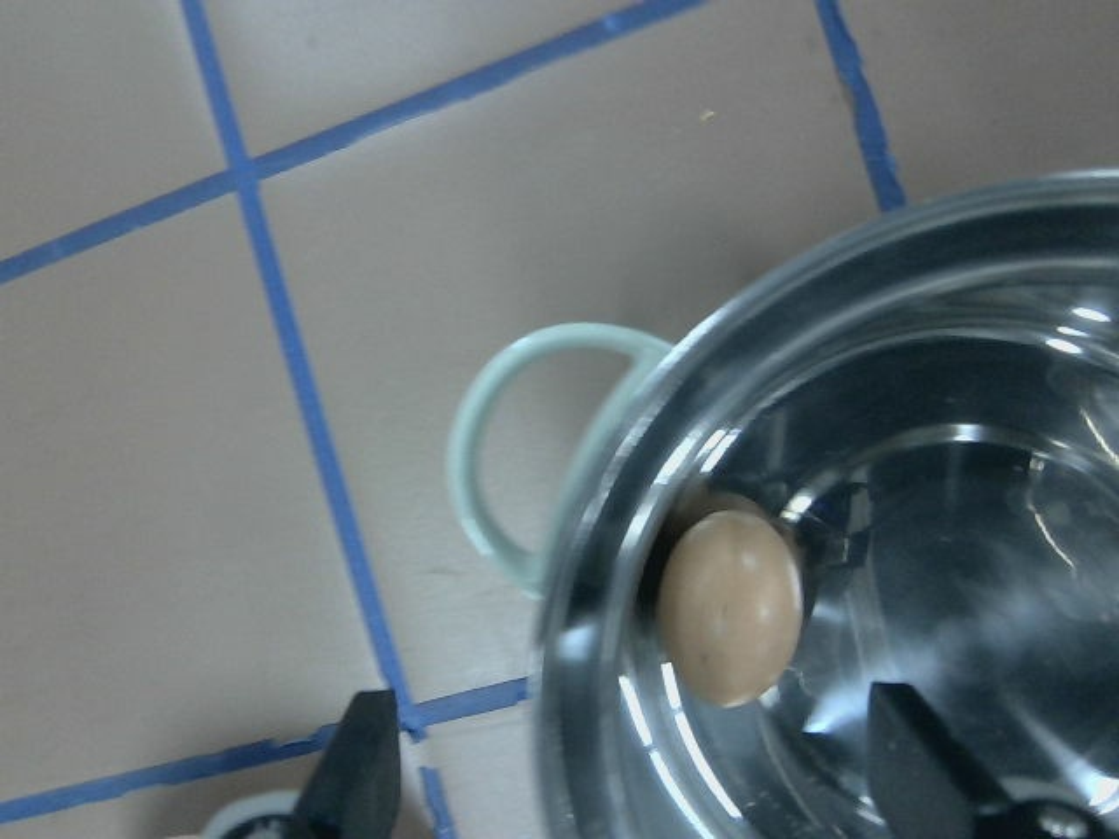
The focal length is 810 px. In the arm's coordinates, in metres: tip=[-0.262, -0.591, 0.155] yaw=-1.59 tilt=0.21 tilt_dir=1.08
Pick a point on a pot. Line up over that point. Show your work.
Pot: pixel (906, 392)
Going straight down, the gripper lands at: (658, 614)
Error right in the image ≈ 0.075 m
Error up in the image ≈ 0.064 m
Image right, in the arm's axes = (cos(yaw), sin(yaw)) = (cos(-1.59), sin(-1.59)) = (-0.019, -1.000)
Image up, in the arm's axes = (-sin(yaw), cos(yaw)) = (1.000, -0.019)
Move = error right · image right + error up · image up = 0.075 · (-0.019, -1.000) + 0.064 · (1.000, -0.019) = (0.063, -0.076) m
New position = tip + move = (-0.262, -0.591) + (0.063, -0.076) = (-0.199, -0.667) m
Distance to move = √(0.063² + (-0.076)²) = 0.099 m
Lined up before moving (within 0.02 m)? 0.099 ≥ 0.02, so no
